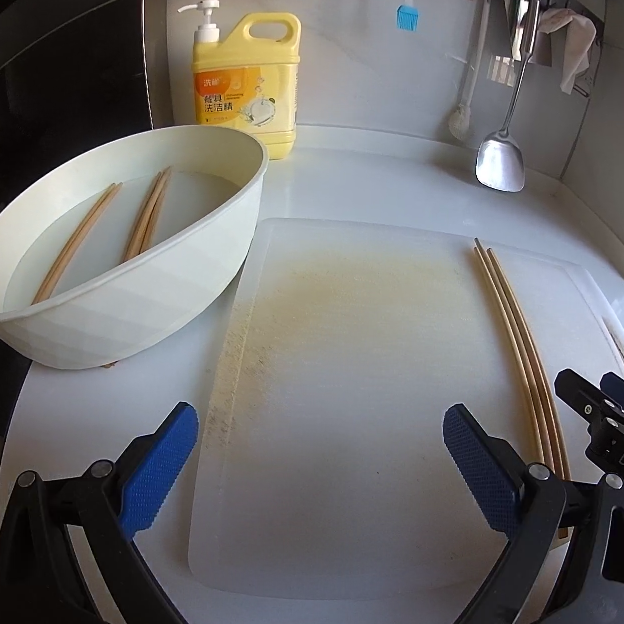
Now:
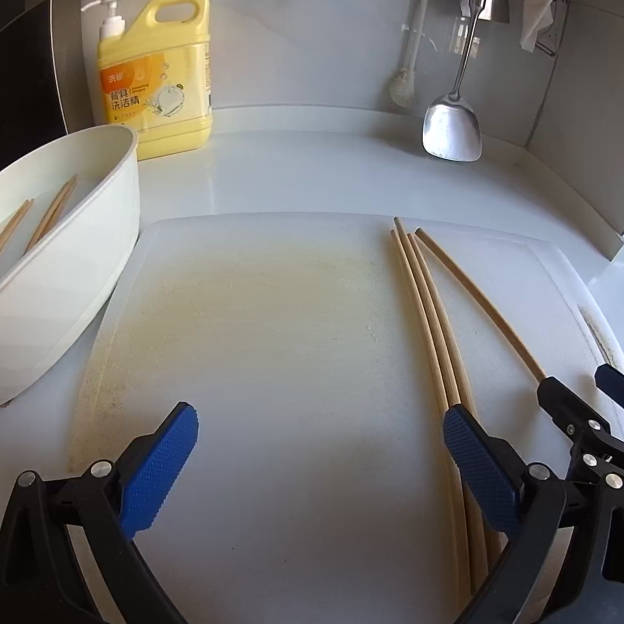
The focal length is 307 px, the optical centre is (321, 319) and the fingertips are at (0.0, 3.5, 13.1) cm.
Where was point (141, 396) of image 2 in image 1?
[290, 356]
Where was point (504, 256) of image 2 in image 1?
[547, 275]
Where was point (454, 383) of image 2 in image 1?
[534, 381]
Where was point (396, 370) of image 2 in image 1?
[487, 369]
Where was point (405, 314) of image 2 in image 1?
[491, 320]
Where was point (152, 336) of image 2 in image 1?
[293, 310]
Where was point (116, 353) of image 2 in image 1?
[257, 321]
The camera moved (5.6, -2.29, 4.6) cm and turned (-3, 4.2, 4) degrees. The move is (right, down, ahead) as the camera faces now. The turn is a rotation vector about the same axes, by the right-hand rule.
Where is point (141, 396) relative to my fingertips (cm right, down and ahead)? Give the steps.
Same point in image 1: (290, 356)
Lens distortion: too large to triangulate
Depth ~ 12.4 cm
Right of the camera ~ -8.5 cm
Down from the camera ~ 3.6 cm
Offset = (right, down, depth) - fingertips = (-8.5, 3.6, 12.4) - (0.0, 3.5, 13.1) = (-8.5, 0.1, -0.7) cm
Would the fingertips close on that exact spot? no
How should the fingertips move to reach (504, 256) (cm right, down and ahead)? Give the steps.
Same point in image 1: (547, 275)
Lens distortion: too large to triangulate
Depth ~ 21.7 cm
Right of the camera ~ 15.1 cm
Down from the camera ~ -5.2 cm
Offset = (right, down, depth) - fingertips = (15.1, -5.2, 21.7) - (0.0, 3.5, 13.1) = (15.1, -8.7, 8.6) cm
Would the fingertips close on that exact spot? no
